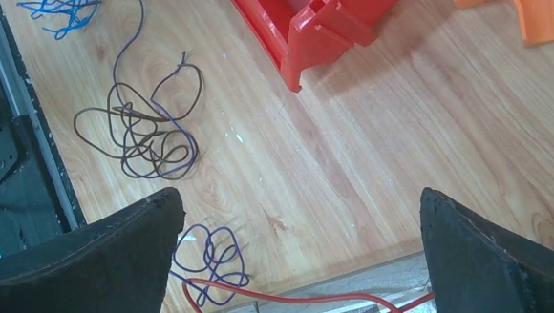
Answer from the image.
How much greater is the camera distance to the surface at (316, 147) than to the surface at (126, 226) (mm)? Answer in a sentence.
From the camera, the surface at (316, 147) is more distant than the surface at (126, 226) by 186 mm.

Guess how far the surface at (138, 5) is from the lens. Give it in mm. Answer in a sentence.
Looking through the camera, the surface at (138, 5) is about 400 mm away.

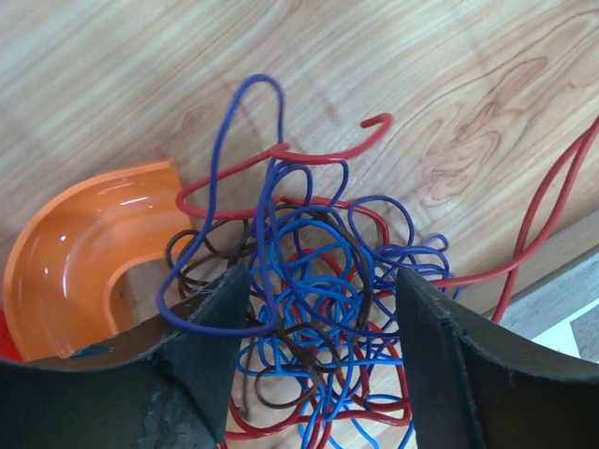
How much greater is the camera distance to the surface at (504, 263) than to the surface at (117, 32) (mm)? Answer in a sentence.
From the camera, the surface at (504, 263) is more distant than the surface at (117, 32) by 49 mm.

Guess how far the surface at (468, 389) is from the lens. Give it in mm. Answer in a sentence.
Looking through the camera, the surface at (468, 389) is about 72 mm away.

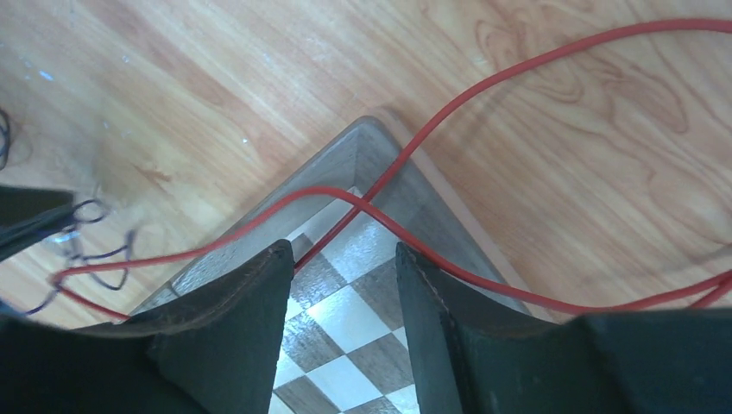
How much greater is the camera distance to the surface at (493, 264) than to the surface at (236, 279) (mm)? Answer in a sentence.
From the camera, the surface at (493, 264) is more distant than the surface at (236, 279) by 47 mm.

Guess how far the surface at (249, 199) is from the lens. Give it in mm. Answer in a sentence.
Looking through the camera, the surface at (249, 199) is about 191 mm away.

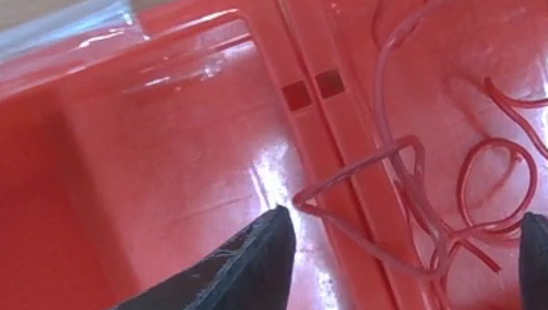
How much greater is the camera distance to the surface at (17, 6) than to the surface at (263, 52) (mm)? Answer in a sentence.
From the camera, the surface at (17, 6) is more distant than the surface at (263, 52) by 90 mm.

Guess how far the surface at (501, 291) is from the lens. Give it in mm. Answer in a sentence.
Looking through the camera, the surface at (501, 291) is about 259 mm away.

